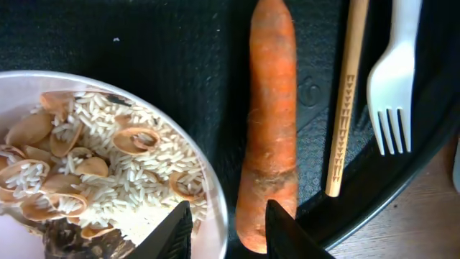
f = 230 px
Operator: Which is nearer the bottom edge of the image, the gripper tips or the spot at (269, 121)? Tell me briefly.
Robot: The gripper tips are nearer the bottom of the image than the spot at (269, 121).
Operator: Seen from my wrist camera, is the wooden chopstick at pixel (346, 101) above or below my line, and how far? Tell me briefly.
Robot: Looks like 3.1 cm up.
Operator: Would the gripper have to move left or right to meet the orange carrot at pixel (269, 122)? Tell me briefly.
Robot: Confirmed: right.
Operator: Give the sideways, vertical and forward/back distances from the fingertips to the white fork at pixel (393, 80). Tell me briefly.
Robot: You'd move 8.7 cm right, 4.2 cm up and 5.2 cm forward.
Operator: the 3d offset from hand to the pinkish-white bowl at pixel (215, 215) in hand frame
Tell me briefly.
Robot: Shift 0.5 cm left, 0.6 cm down and 0.5 cm forward.
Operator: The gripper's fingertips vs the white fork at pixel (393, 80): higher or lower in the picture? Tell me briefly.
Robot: The gripper's fingertips are lower in the picture.
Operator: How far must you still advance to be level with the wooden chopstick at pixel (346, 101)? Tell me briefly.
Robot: Around 4.8 cm forward.
